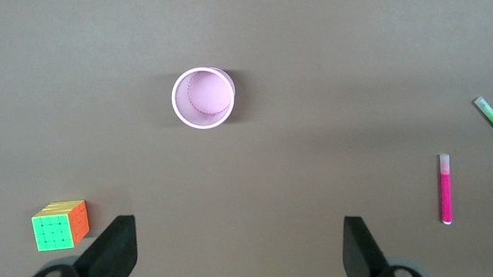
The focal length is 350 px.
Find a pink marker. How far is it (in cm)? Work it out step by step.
Position in the image: (444, 158)
Edges: (444, 153), (447, 223)
Apparent span = √((447 − 444)² + (223 − 153)²) = 70 px
Actual span ≈ 13.2 cm
Distance = focal length × actual span ÷ apparent span = 350 × 13.2 ÷ 70 = 66.0 cm
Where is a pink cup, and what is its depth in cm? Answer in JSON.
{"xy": [203, 92], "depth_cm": 59.8}
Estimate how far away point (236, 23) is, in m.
0.591
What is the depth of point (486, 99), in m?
0.624
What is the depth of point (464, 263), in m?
0.666
